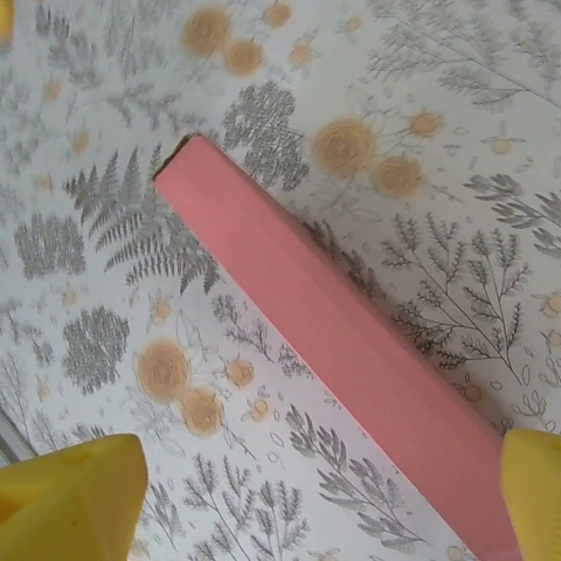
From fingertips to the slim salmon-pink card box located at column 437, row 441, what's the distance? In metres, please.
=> 0.064 m.
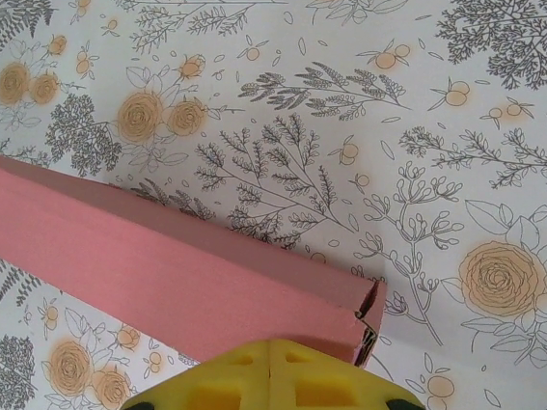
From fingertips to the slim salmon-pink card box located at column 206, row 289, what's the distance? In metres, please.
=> 0.024 m.
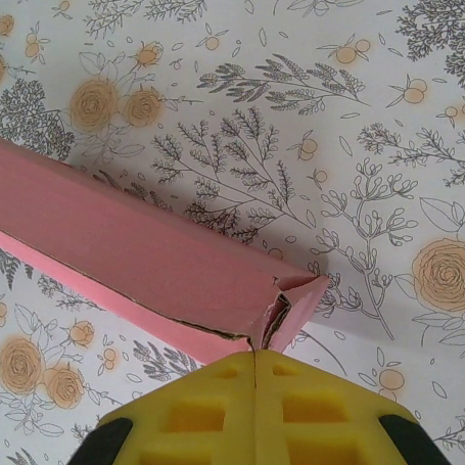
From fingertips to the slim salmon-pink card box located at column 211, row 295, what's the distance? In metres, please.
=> 0.027 m.
